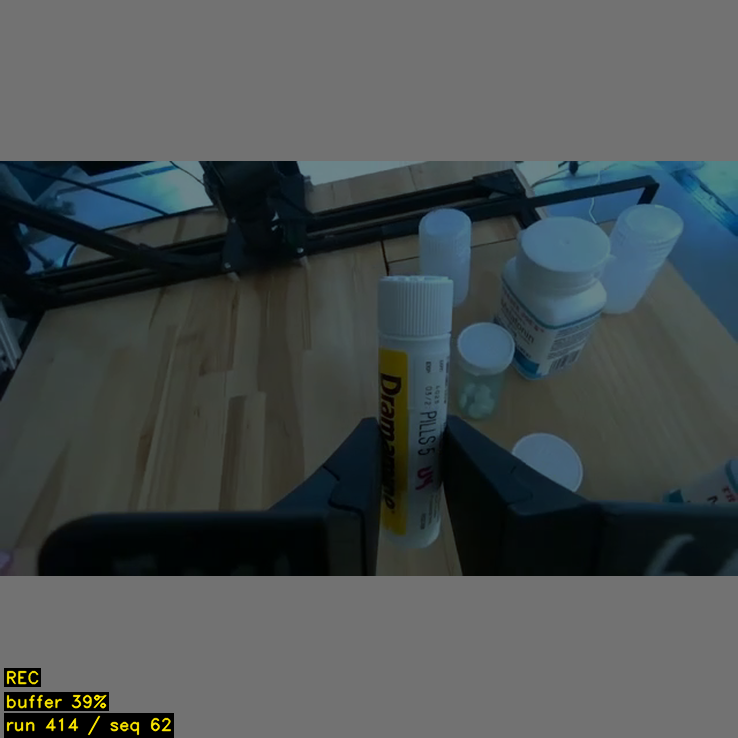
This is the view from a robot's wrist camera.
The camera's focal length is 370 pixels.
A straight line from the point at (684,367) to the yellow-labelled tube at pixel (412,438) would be 216 millimetres long.
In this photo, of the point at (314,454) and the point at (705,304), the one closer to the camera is the point at (705,304).
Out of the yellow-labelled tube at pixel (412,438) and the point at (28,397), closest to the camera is the yellow-labelled tube at pixel (412,438).
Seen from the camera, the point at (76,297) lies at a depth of 561 millimetres.
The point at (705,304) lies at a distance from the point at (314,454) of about 336 millimetres.
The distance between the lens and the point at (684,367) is 220 millimetres.
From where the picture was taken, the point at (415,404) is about 91 millimetres away.
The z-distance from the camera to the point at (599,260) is 166 millimetres.
